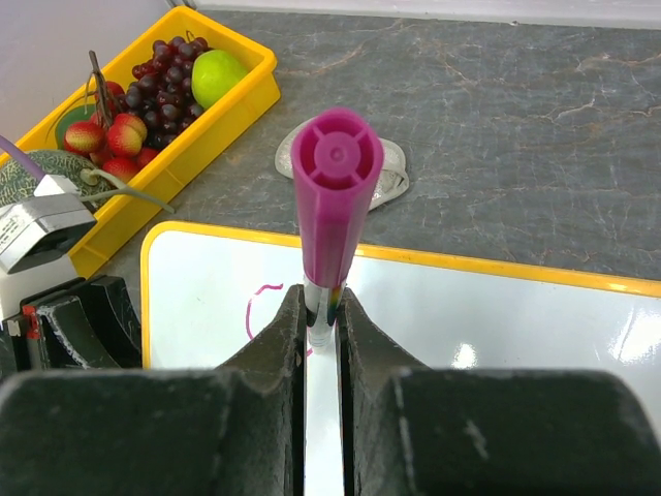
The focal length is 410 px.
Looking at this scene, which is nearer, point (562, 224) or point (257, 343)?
point (257, 343)

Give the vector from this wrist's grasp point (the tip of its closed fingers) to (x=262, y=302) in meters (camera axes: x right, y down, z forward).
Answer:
(-0.033, 0.010, 0.066)

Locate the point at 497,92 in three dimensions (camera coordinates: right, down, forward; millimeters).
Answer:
(182, -169, 433)

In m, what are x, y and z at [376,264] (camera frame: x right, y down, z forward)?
(0.022, 0.007, 0.188)

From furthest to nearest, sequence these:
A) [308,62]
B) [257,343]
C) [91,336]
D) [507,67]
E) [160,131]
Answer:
[308,62], [160,131], [507,67], [91,336], [257,343]

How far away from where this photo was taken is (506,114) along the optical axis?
1.369ft

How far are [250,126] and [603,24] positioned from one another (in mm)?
419

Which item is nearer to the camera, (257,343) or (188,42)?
(257,343)

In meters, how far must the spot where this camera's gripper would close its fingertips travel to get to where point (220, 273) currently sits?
0.096

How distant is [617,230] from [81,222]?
402 mm

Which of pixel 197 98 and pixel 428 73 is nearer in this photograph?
pixel 428 73

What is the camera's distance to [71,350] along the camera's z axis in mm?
228

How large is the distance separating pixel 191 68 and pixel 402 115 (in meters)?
0.285

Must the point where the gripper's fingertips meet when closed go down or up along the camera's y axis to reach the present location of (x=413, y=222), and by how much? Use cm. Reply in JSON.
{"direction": "up", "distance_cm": 4.3}

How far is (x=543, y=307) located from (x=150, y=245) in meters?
0.214

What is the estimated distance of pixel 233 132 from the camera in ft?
1.648

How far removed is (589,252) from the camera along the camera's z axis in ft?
1.095

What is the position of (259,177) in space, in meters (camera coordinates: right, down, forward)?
(-0.081, -0.084, 0.478)

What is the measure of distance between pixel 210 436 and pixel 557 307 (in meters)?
0.160

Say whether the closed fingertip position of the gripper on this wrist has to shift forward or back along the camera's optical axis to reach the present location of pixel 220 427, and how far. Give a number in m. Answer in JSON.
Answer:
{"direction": "back", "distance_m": 0.115}

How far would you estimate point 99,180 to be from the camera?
46.3cm

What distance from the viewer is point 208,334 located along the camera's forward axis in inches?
9.12

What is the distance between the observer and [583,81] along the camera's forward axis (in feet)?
1.341

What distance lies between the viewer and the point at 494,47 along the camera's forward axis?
0.463 meters

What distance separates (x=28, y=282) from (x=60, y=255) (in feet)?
0.097

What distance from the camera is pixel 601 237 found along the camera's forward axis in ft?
1.103

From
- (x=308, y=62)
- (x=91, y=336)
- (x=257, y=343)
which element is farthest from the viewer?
(x=308, y=62)
